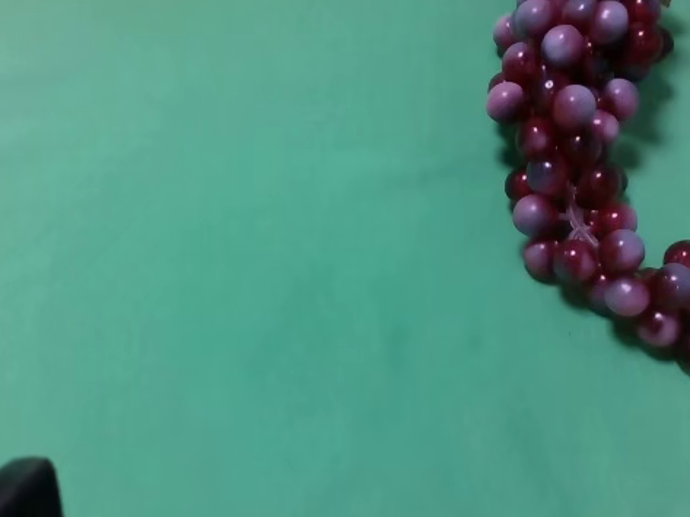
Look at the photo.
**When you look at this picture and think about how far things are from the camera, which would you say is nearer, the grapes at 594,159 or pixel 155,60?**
grapes at 594,159

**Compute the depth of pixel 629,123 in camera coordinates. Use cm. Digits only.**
46.6

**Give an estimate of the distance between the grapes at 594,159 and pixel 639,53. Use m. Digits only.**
0.056

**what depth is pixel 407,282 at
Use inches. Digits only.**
15.9

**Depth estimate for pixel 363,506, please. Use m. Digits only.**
0.349

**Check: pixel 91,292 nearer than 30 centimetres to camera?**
No

